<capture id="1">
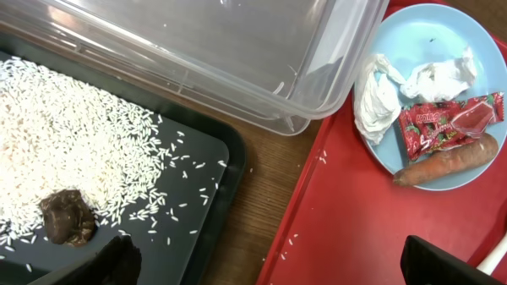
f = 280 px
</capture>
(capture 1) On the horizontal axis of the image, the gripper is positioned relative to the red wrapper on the left.
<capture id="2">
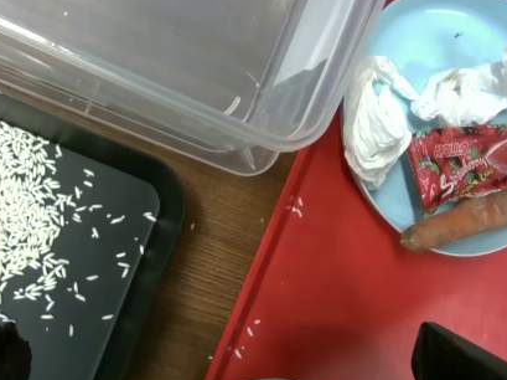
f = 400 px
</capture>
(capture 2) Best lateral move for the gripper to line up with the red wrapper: right.
